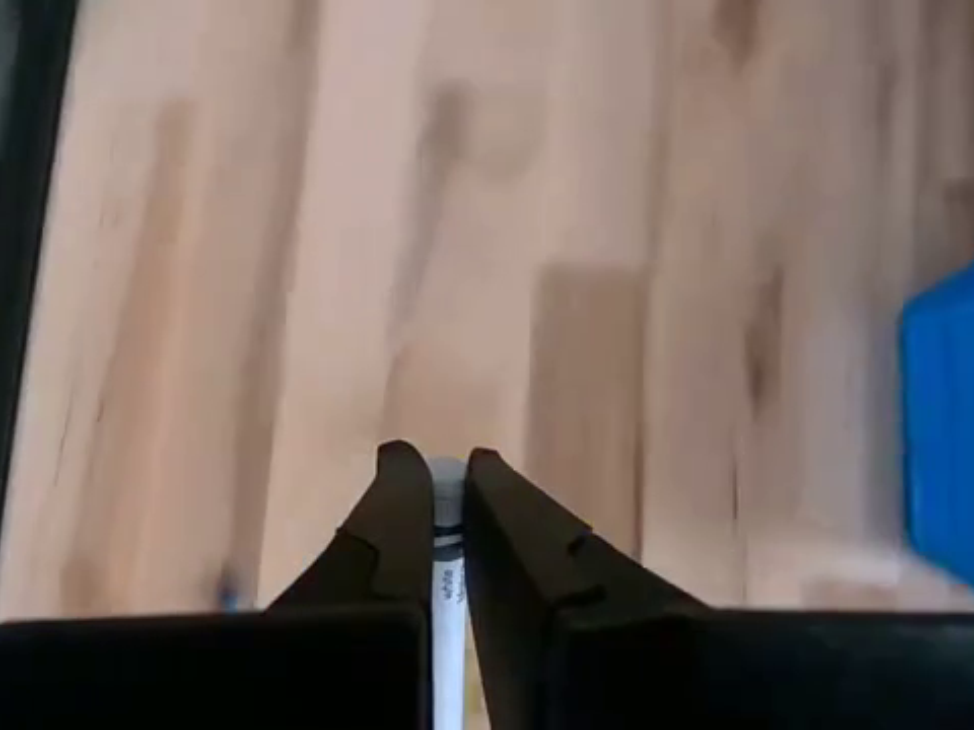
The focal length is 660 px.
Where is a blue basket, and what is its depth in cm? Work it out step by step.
Position in the image: (966, 321)
Edges: (966, 268), (966, 580)
Size in pixels = 580 - 268 = 312 px
Physical size ≈ 9.1 cm
Depth = focal length · physical size / size in pixels = 660 · 9.1 / 312 = 19.2 cm
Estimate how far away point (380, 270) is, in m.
0.238
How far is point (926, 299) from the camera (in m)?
0.214
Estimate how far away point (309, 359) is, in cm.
23.6
